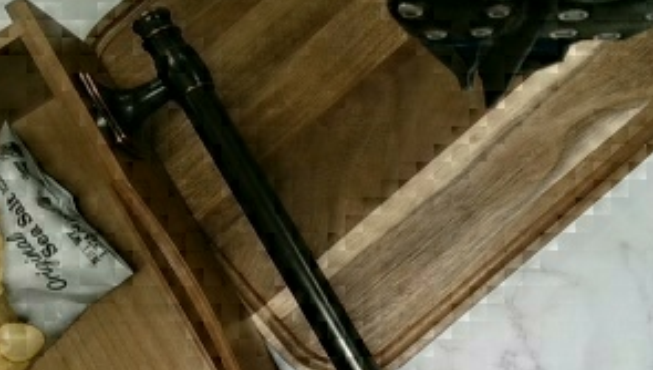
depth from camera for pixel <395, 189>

Its depth is about 45.4 cm.

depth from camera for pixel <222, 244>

Its depth is about 45.8 cm.

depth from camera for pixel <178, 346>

Its depth is about 43.5 cm.

